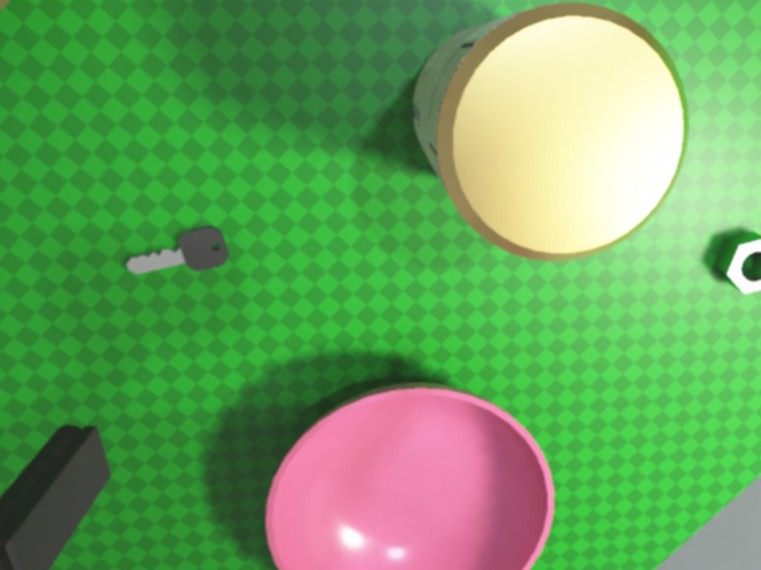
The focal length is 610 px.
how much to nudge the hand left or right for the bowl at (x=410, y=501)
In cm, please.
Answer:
My estimate is 1.9 centimeters to the left.
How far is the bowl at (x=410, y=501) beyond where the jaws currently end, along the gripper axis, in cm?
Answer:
The bowl at (x=410, y=501): 16.7 centimeters.
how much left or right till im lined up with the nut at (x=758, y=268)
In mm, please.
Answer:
Just about 157 millimeters to the right.
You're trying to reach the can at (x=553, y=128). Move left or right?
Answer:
Right, I think.
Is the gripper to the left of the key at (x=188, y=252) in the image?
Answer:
No.
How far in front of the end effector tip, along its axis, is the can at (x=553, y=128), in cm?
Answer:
9.5 centimeters along the approach axis.
